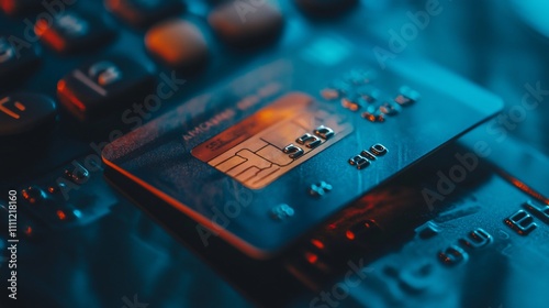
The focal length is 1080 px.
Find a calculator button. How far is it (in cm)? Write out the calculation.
Location: (104, 87)
Opposite edges: (59, 98), (152, 74)
Size in pixels = √((152 − 59)² + (98 − 74)²) = 96 px
Physical size ≈ 2.0 cm
Depth = focal length × physical size / size in pixels = 1080 × 2.0 / 96 = 22.5 cm
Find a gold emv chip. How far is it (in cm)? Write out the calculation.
Location: (273, 141)
Opposite edges: (204, 162), (342, 117)
Size in pixels = √((342 − 204)² + (162 − 117)²) = 145 px
Physical size ≈ 2.8 cm
Depth = focal length × physical size / size in pixels = 1080 × 2.8 / 145 = 20.9 cm
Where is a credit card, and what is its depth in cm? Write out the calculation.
Location: (294, 142)
Opposite edges: (120, 188), (489, 92)
Size in pixels = √((489 − 120)² + (188 − 92)²) = 381 px
Physical size ≈ 7.4 cm
Depth = focal length × physical size / size in pixels = 1080 × 7.4 / 381 = 21.0 cm
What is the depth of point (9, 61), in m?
0.230
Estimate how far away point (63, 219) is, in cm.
20.3
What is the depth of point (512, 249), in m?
0.195
